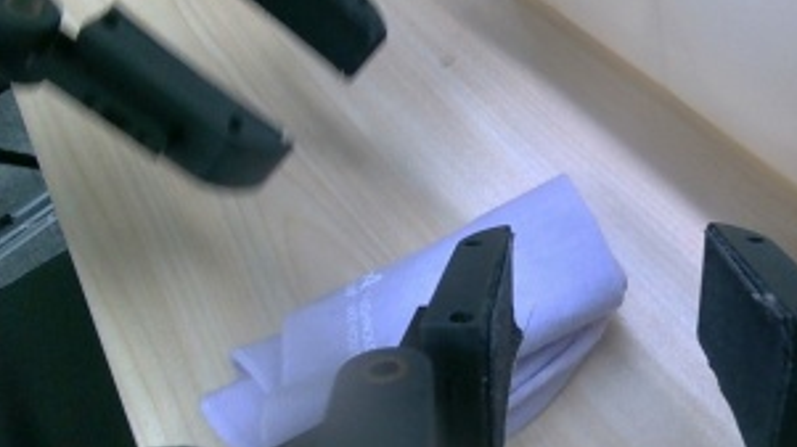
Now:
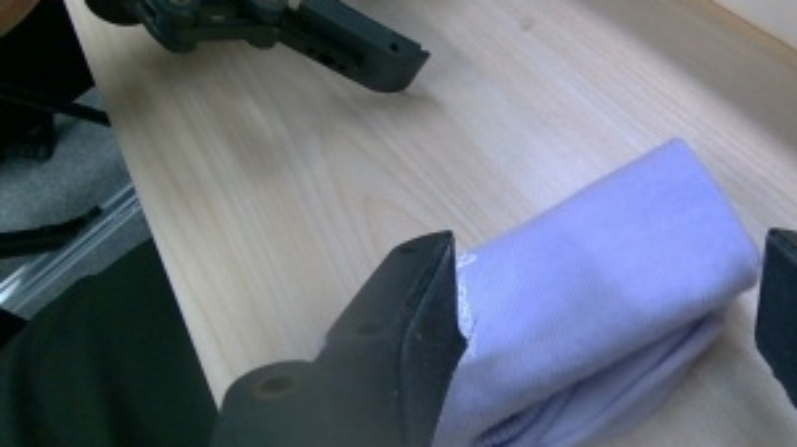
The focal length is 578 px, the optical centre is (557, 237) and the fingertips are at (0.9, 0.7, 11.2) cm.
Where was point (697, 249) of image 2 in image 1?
[571, 273]
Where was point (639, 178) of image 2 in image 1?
[529, 209]
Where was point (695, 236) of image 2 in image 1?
[570, 262]
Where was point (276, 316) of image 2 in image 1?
[193, 328]
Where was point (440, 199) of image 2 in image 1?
[357, 221]
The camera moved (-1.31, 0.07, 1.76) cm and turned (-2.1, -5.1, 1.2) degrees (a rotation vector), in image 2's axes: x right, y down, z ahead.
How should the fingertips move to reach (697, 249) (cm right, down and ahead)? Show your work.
In image 1: (571, 273)
Lens distortion: small
Corrected for the turn = (571, 273) rotated by (2.1, 5.1, -1.2) degrees = (623, 251)
Shift in x = 623 − 697 = -74 px
Pixels from centre = 623 − 557 = 66 px
Depth = (focal length × move right − pixels from centre × move ahead) ÷ shift = (578 × (-1.31) − 66 × 1.76) ÷ (-74) = (-757.18 − 116.16) ÷ (-74) = -873.34 ÷ (-74) = 11.8 cm
Right of the camera = (x − centre x) × depth ÷ focal length = (697 − 557) × 11.8 ÷ 578 = 2.9 cm
Down from the camera = (y − centre y) × depth ÷ focal length = (249 − 237) × 11.8 ÷ 578 = 0.2 cm
From the fingertips = (right, down, depth) − fingertips = (2.9, 0.2, 11.8) − (0.9, 0.7, 11.2) = (2.0, -0.5, 0.6) cm
If I closed now, would that point be between the fingertips? maybe
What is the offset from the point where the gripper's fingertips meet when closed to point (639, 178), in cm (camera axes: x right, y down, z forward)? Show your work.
In image 1: (529, 209)
Lens distortion: small
Corrected for the turn = (529, 209) rotated by (2.1, 5.1, -1.2) degrees = (580, 188)
Shift in x = 580 − 639 = -59 px
Pixels from centre = 580 − 557 = 23 px
Depth = (focal length × move right − pixels from centre × move ahead) ÷ shift = (578 × (-1.31) − 23 × 1.76) ÷ (-59) = (-757.18 − 40.48) ÷ (-59) = -797.66 ÷ (-59) = 13.5 cm
Right of the camera = (x − centre x) × depth ÷ focal length = (639 − 557) × 13.5 ÷ 578 = 1.9 cm
Down from the camera = (y − centre y) × depth ÷ focal length = (178 − 237) × 13.5 ÷ 578 = -1.4 cm
From the fingertips = (right, down, depth) − fingertips = (1.9, -1.4, 13.5) − (0.9, 0.7, 11.2) = (1.0, -2.1, 2.3) cm
If I closed now, would that point be between the fingertips? no
